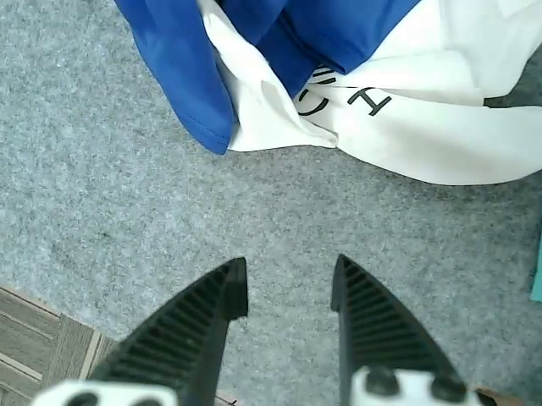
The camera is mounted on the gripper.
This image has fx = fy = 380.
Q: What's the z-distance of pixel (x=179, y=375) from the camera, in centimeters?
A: 8.3
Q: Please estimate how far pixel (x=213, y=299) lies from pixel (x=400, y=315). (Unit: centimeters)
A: 5.1
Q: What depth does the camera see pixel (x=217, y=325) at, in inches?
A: 4.0
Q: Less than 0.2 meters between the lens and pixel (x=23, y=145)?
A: No.
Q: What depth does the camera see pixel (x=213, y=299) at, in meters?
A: 0.109
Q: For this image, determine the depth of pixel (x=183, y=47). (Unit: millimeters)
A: 161
